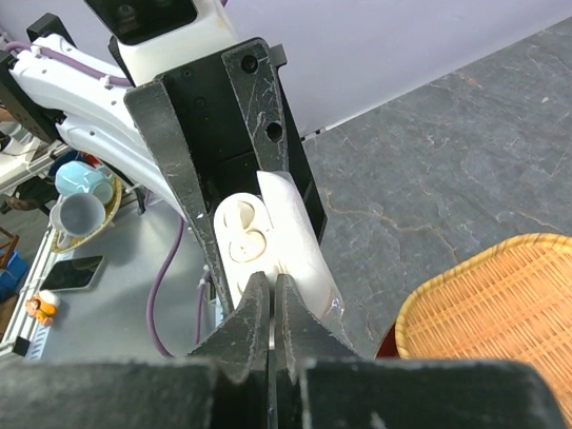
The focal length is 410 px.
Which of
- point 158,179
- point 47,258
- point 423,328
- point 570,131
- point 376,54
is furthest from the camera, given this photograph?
point 47,258

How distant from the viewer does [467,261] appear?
40.9 cm

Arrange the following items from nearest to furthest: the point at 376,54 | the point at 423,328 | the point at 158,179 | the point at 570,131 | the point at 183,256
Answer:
the point at 423,328 < the point at 158,179 < the point at 570,131 < the point at 183,256 < the point at 376,54

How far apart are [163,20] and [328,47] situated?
1.798ft

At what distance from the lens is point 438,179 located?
54.3cm

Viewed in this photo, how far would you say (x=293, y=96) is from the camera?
74.9 cm

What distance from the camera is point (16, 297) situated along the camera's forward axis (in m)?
2.54

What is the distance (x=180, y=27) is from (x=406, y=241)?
1.246 ft

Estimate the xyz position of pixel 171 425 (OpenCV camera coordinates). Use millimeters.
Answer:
(-9, 16, 30)

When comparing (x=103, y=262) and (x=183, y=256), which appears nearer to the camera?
(x=183, y=256)

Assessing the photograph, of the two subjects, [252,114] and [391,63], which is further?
[391,63]

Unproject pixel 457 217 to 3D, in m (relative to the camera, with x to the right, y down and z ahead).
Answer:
(0.205, 0.004, 0.493)

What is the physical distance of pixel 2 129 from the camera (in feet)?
4.10

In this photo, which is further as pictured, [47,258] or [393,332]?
[47,258]

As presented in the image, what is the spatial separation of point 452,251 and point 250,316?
41.5 centimetres

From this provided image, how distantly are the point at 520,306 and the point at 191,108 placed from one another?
34.5 centimetres

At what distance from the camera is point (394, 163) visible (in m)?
0.60

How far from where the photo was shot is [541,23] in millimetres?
667

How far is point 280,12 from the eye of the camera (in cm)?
64.9

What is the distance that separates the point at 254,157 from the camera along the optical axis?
21.8cm

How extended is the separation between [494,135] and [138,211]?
25.14 inches

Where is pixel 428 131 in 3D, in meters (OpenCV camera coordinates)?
(0.208, -0.122, 0.609)

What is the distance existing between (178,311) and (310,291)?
0.49 m
